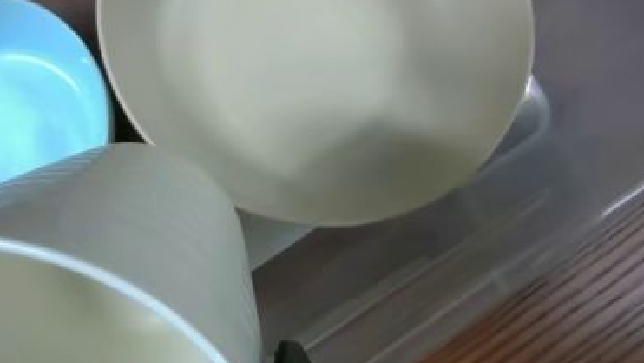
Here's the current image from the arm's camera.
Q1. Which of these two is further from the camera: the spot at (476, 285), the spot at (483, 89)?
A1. spot at (483, 89)

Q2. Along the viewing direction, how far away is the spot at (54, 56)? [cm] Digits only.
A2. 27.1

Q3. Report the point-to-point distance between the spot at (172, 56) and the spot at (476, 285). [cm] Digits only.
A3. 17.2

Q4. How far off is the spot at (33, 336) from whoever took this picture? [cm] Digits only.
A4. 13.3

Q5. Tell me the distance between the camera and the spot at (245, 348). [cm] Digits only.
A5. 8.3

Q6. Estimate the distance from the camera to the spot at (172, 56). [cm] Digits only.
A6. 26.7

